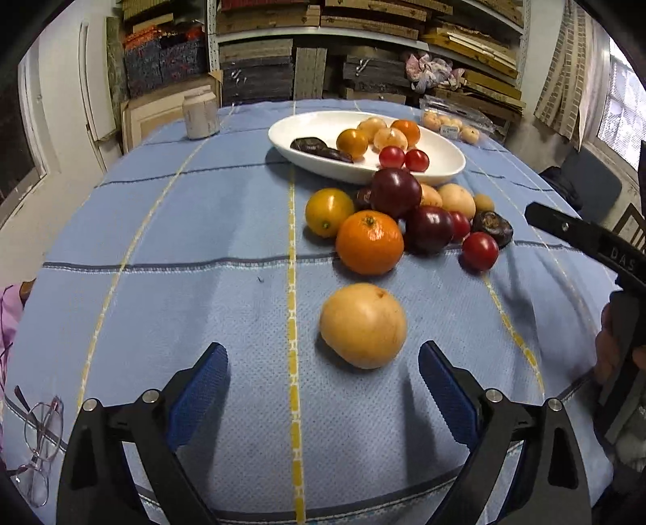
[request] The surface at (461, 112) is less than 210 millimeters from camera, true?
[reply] no
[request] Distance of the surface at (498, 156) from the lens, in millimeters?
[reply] 406 millimeters
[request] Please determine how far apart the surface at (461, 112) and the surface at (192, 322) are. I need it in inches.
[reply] 24.1 inches
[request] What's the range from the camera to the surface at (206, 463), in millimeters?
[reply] 89 millimeters
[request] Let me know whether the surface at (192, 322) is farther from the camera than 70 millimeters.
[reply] yes
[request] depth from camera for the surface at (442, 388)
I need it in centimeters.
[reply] 8.5 centimeters
